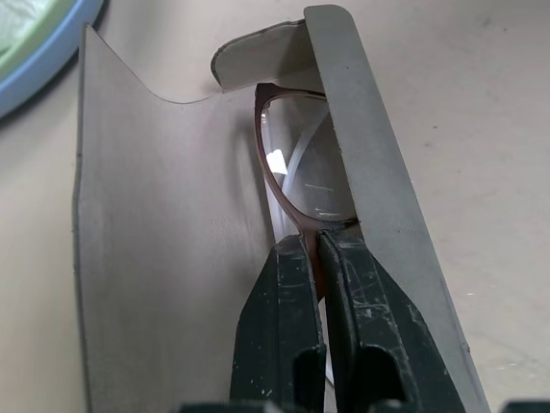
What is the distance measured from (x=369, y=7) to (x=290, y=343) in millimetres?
148

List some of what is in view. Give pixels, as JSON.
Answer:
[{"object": "glasses", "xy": [300, 167]}]

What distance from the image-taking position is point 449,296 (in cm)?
10.2

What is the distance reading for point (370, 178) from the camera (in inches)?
4.46

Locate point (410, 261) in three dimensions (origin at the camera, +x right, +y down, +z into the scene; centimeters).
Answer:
(3.7, 1.5, 10.4)

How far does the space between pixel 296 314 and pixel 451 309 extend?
0.182 ft

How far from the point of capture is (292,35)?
5.71 inches

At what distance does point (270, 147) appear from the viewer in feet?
0.460

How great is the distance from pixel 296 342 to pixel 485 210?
0.094 metres

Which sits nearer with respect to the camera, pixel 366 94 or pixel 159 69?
pixel 366 94

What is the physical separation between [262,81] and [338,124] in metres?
0.057

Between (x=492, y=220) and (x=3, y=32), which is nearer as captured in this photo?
(x=492, y=220)

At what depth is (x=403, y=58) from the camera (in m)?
0.147

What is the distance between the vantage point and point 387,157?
0.382ft

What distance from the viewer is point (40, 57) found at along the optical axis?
0.546 ft

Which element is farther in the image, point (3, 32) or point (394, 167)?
point (3, 32)

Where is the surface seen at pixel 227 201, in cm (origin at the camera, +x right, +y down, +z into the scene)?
(-1.8, -0.2, 14.0)

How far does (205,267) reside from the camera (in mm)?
134
